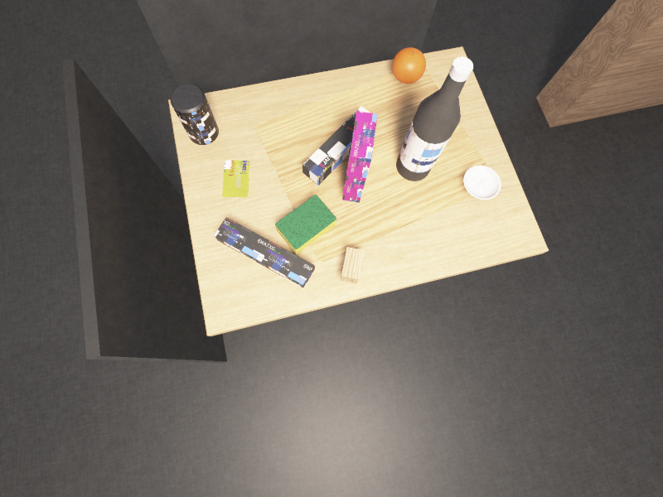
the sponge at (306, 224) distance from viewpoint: 0.773 m.
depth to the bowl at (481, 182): 0.853 m.
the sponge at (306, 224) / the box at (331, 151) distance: 0.167 m.
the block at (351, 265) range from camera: 0.750 m.
